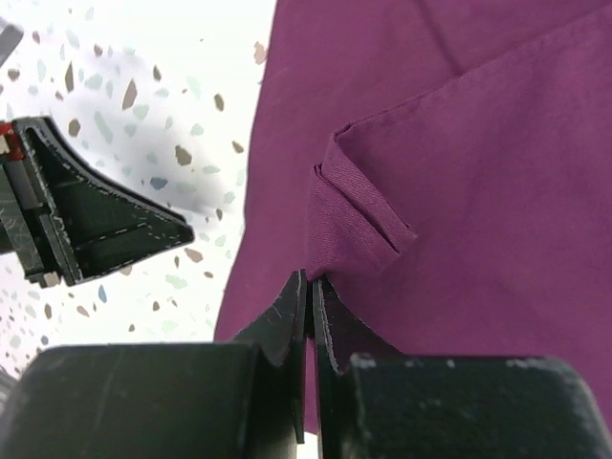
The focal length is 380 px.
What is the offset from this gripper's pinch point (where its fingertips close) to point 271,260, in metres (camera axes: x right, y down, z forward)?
(-0.031, 0.001, 0.133)

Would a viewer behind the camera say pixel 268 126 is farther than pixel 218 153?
No

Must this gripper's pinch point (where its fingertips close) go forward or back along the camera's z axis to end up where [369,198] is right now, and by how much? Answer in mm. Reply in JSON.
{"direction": "forward", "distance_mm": 25}

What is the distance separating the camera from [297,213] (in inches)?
10.57

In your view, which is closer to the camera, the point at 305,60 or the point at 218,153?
the point at 305,60

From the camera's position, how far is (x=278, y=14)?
10.26 inches

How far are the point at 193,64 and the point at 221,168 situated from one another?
85 millimetres

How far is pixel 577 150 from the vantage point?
0.208 m

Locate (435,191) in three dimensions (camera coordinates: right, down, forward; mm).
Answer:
(74, -27, 229)

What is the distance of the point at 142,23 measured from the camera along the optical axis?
30.8cm

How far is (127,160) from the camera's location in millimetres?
347

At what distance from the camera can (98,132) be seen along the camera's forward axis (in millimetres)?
353

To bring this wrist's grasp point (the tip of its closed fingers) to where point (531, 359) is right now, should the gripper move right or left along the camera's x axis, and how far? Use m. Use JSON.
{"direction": "right", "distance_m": 0.021}

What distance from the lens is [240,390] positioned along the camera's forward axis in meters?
0.033

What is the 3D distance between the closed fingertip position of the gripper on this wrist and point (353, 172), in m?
0.057

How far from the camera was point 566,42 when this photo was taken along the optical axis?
7.89 inches

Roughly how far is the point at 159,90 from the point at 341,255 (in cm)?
24.9

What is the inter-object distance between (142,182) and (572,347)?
1.168 feet

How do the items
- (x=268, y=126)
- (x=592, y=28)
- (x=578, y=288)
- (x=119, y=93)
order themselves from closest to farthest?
1. (x=592, y=28)
2. (x=578, y=288)
3. (x=268, y=126)
4. (x=119, y=93)

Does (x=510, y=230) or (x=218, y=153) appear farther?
(x=218, y=153)

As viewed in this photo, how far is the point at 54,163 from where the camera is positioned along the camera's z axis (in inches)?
8.57

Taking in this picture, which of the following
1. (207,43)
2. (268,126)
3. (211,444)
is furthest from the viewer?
(207,43)

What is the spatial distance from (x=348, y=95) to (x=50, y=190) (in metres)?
0.192

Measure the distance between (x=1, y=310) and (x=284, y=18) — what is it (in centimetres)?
51.0

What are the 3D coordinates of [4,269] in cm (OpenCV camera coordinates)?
(-38.3, 4.2, 46.0)

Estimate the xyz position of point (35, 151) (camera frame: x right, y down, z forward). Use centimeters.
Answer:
(-15.7, -4.7, 21.0)

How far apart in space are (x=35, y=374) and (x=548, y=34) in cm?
25.7
